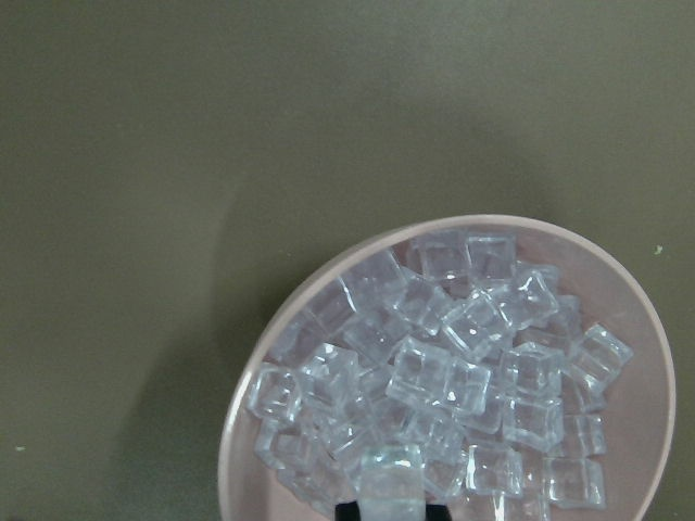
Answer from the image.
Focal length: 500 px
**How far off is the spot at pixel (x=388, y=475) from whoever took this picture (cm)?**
Maybe 15.7cm.

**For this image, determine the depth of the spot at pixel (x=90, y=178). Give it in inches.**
It's about 9.7in away.

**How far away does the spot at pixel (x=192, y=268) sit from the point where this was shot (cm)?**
26.7cm or so.

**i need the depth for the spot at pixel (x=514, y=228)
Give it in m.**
Approximately 0.216m.

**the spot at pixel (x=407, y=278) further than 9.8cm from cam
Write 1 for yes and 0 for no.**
1

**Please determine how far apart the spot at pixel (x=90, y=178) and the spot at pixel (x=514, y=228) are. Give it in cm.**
approx 20.2cm

